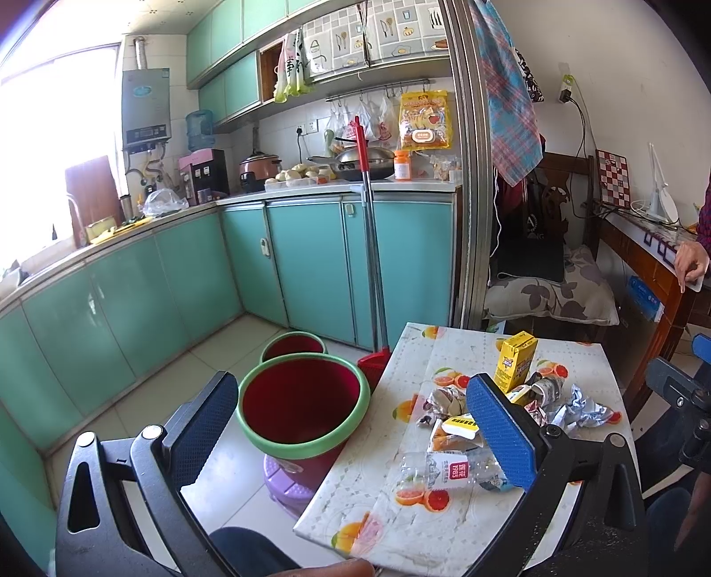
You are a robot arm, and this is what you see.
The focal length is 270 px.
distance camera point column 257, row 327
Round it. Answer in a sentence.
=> The distance from the camera to point column 257, row 327 is 1.56 m.
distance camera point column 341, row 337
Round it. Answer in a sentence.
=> The distance from the camera to point column 341, row 337 is 1.30 m.
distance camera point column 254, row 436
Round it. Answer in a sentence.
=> The distance from the camera to point column 254, row 436 is 0.37 m.
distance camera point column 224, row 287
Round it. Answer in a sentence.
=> The distance from the camera to point column 224, row 287 is 1.53 m.
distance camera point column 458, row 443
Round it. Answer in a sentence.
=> The distance from the camera to point column 458, row 443 is 0.33 m.
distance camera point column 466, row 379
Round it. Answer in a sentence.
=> The distance from the camera to point column 466, row 379 is 0.48 m.
